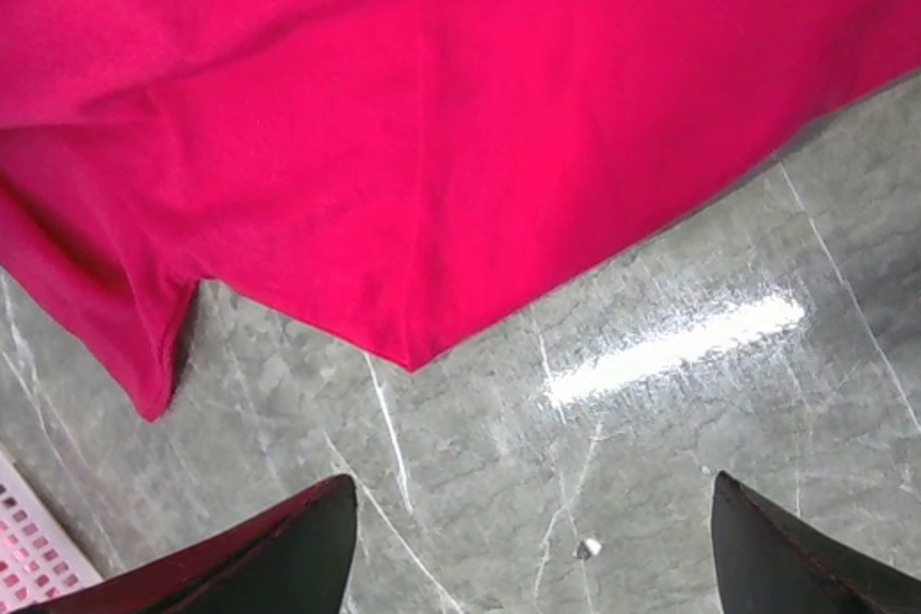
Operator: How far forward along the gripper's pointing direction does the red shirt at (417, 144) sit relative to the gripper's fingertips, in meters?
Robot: 0.104
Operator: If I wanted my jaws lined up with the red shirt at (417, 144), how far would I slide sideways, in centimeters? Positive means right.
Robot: -3.5
